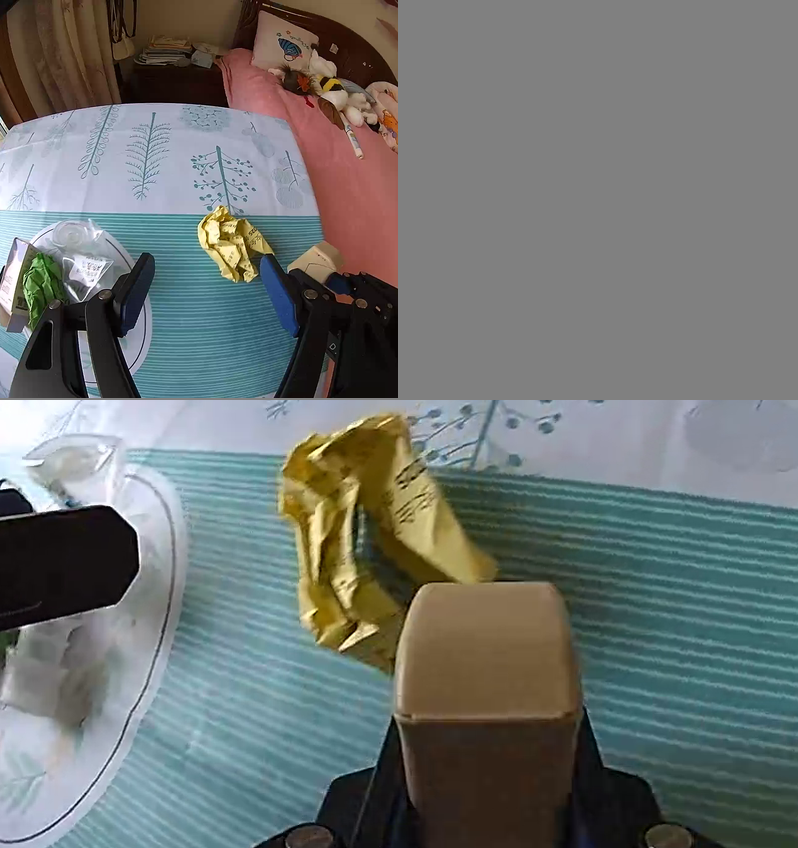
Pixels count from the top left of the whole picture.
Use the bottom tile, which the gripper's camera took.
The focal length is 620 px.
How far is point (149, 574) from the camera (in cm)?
23.7
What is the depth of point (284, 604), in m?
0.206
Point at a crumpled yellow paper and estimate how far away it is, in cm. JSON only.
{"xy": [330, 503], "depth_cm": 15.8}
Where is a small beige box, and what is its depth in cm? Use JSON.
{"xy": [489, 670], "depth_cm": 8.7}
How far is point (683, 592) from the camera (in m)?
0.168
